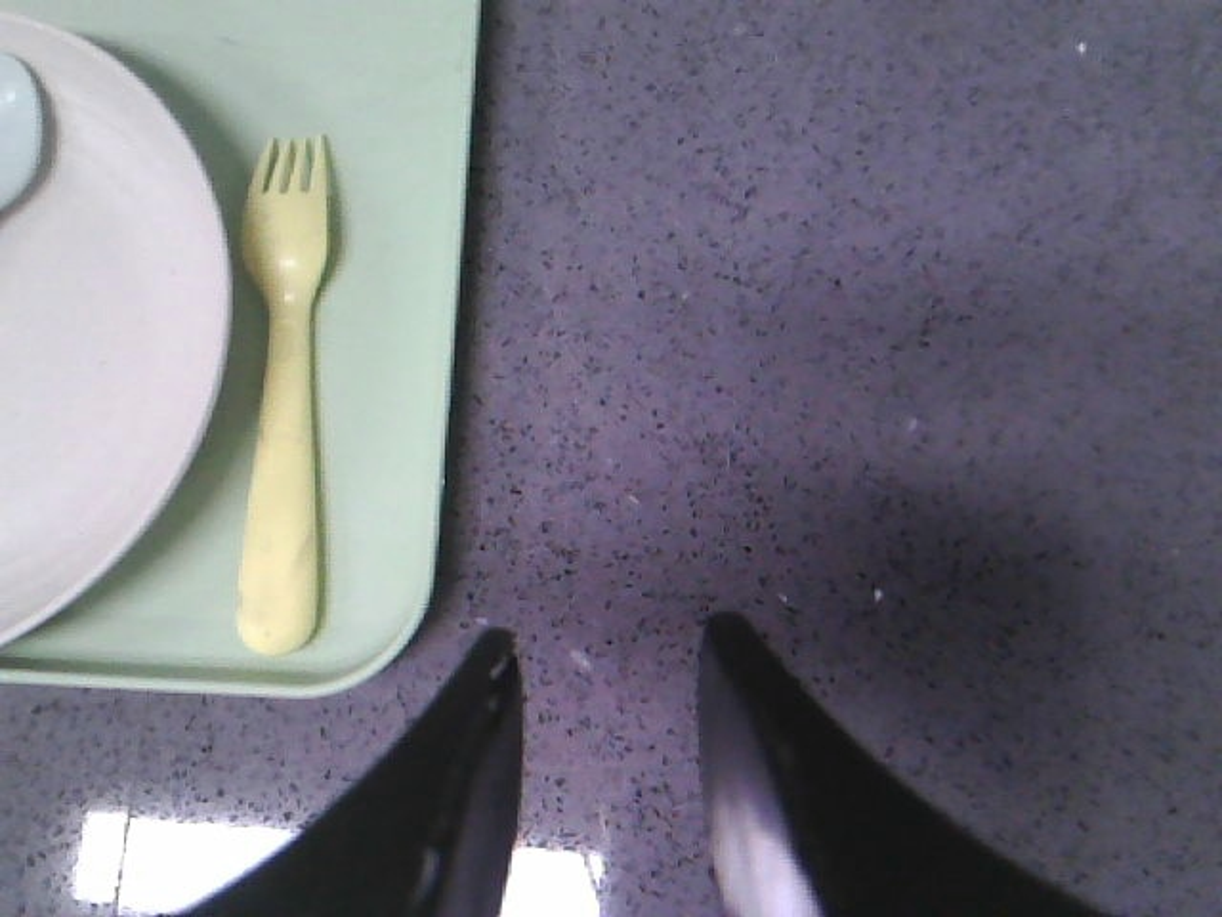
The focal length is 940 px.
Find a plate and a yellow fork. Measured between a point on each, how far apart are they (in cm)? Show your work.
Plate: at (111, 249), depth ≈ 28.9 cm
Yellow fork: at (287, 201), depth ≈ 28.9 cm
Gap across the image ≈ 5.5 cm
Depth gap = 28.9 - 28.9 = 0.0 cm
Total distance = sqrt(gap across the image^2 + depth gap^2) = sqrt(5.5^2 + 0.0^2) = 5.5 cm
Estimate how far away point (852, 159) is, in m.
0.294
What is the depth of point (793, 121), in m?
0.297
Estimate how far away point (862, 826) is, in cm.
7.0
